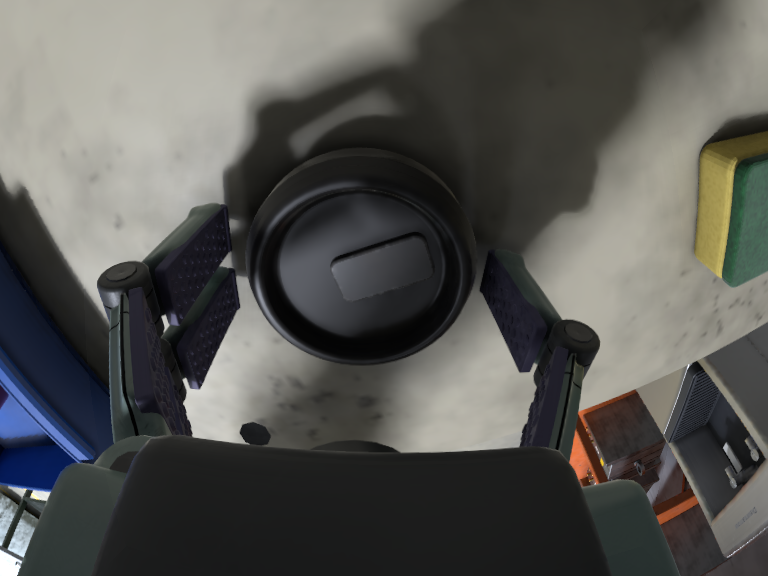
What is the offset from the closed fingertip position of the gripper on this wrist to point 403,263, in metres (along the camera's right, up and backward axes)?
(0.015, 0.004, 0.005)

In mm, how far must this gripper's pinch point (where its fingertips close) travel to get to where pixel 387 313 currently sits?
19

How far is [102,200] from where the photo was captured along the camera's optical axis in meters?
0.132

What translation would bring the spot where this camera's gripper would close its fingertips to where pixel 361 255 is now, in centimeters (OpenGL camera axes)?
(0.2, 0.7, 0.8)

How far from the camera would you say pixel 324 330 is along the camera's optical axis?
0.145m

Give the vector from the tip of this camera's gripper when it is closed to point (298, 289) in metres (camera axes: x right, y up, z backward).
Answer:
(-0.022, -0.005, -0.002)

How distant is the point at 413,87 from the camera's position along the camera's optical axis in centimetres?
11.8

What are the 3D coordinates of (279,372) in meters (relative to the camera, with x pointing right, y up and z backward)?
(-0.053, -0.043, -0.187)

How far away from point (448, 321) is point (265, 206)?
0.242 feet

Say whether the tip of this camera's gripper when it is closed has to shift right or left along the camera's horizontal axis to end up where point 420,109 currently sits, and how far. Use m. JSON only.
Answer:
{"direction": "right", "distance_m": 0.022}

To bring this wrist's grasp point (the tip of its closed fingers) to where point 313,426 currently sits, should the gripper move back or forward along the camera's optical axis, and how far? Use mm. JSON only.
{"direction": "forward", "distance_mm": 79}

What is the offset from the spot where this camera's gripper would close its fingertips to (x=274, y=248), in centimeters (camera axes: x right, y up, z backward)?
(-2.8, 0.9, 0.9)

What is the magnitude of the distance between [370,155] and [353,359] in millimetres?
75

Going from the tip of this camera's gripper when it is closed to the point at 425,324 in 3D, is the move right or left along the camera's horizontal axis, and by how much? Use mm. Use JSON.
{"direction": "right", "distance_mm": 24}

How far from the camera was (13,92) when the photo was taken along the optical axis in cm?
9.8

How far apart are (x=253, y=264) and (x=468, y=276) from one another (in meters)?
0.071

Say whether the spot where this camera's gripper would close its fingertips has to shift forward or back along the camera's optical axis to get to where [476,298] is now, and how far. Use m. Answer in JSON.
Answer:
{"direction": "forward", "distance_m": 0.034}

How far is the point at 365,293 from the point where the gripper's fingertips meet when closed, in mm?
6

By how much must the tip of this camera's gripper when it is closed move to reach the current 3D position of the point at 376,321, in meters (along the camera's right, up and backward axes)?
(0.006, -0.017, -0.011)

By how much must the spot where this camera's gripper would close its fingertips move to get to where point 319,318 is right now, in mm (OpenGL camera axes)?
(-15, -16, -10)
